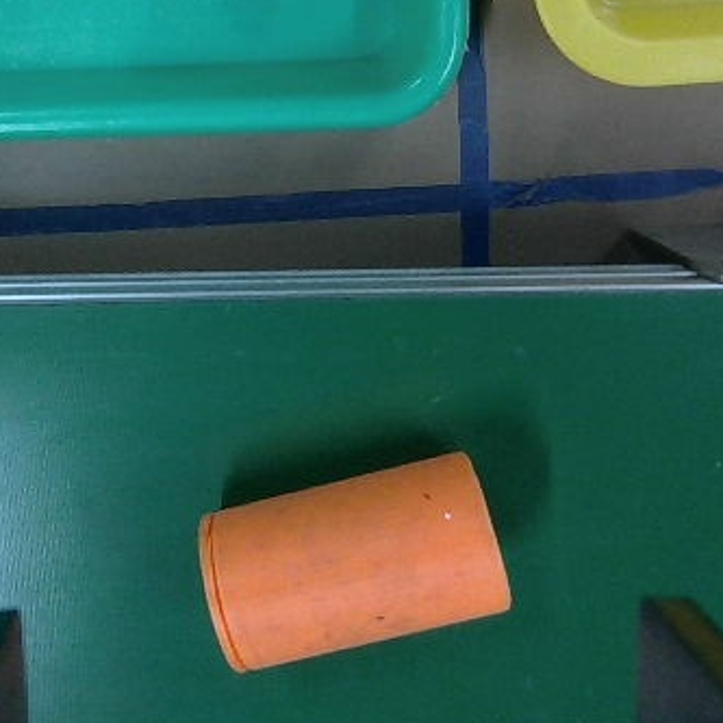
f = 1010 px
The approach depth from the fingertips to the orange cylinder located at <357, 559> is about 4.6 inches.
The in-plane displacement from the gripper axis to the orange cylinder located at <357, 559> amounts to 0.7 inches right and 1.5 inches down.
